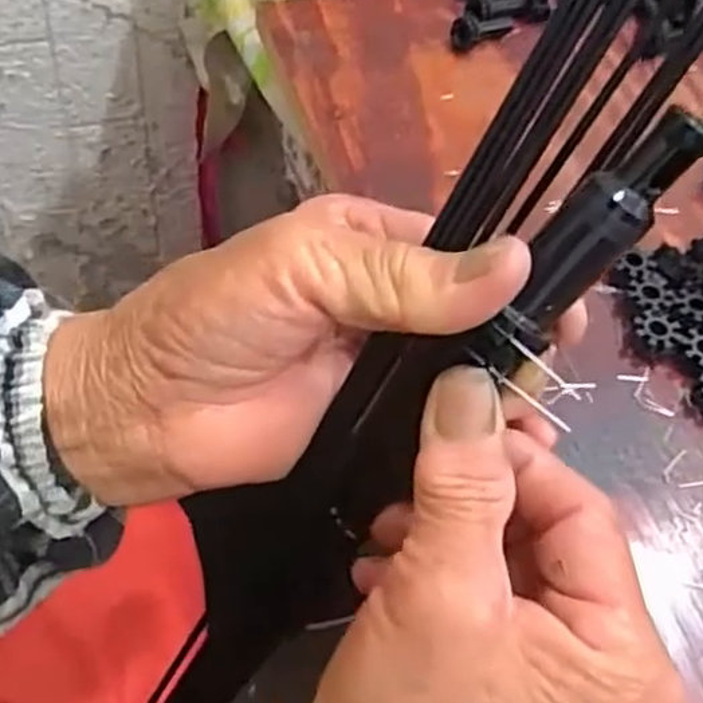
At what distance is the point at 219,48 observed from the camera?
0.646 metres

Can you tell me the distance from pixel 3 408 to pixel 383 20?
37.5cm

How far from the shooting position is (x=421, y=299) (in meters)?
0.209

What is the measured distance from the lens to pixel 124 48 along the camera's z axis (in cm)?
77.7

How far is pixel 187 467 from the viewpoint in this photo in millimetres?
237

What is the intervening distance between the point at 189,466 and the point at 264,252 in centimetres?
6.4

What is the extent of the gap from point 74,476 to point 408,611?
103 millimetres

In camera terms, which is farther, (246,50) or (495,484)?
(246,50)

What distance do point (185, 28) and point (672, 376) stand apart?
0.560 metres

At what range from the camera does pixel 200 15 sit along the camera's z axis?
0.737 m

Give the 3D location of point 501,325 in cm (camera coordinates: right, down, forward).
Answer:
(3.5, -0.7, 21.1)

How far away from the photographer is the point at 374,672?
7.86 inches

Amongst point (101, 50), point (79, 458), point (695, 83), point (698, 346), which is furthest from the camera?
point (101, 50)

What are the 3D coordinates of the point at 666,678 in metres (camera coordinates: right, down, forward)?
(0.068, 0.071, 0.202)

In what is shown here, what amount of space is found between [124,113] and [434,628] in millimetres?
746

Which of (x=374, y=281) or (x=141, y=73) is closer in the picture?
(x=374, y=281)

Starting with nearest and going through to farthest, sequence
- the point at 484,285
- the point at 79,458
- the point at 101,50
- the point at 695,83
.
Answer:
the point at 484,285 < the point at 79,458 < the point at 695,83 < the point at 101,50

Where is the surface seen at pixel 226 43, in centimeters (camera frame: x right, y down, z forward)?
(-9.4, -22.9, 63.5)

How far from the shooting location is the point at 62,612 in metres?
0.468

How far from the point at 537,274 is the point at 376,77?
304mm

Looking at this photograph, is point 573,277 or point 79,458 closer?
point 573,277

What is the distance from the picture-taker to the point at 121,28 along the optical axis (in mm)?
758

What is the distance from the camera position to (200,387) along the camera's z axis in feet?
0.739
